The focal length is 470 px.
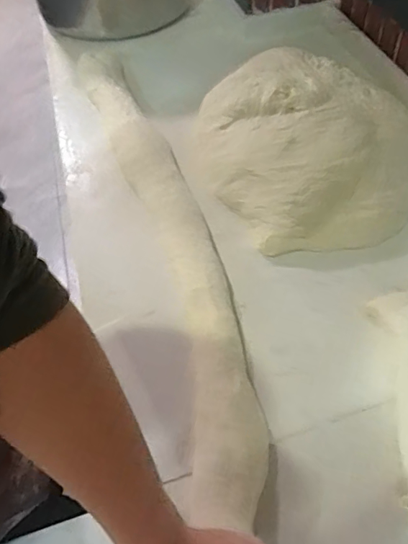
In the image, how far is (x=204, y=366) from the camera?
577 mm

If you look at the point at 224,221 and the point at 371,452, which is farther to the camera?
the point at 224,221

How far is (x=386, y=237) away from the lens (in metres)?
0.695

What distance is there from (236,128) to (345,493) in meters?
0.588

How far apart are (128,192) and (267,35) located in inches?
24.27

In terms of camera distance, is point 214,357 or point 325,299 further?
point 325,299

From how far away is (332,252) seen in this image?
69.5cm

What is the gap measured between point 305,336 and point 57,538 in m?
0.359

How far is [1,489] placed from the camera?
437mm

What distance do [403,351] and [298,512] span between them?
21.8cm

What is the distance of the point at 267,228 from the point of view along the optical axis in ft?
2.358

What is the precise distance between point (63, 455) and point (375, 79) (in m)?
0.901

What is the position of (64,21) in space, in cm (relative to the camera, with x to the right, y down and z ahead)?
(-32.4, -58.6, 110.3)

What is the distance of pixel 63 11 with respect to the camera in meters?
1.078

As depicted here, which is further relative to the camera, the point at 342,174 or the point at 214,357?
the point at 342,174

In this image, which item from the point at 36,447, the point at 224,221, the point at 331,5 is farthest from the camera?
the point at 331,5

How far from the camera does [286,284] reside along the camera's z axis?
2.229ft

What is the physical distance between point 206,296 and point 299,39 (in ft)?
2.632

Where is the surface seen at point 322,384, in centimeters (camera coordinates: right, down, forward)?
(15.0, 14.0, 58.4)

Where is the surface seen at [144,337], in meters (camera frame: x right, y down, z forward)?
(-0.077, 0.086, 0.643)

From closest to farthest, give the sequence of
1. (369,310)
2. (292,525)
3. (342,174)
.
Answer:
(292,525)
(369,310)
(342,174)

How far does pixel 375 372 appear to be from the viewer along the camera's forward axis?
0.568 m

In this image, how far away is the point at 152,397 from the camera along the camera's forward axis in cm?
59.7
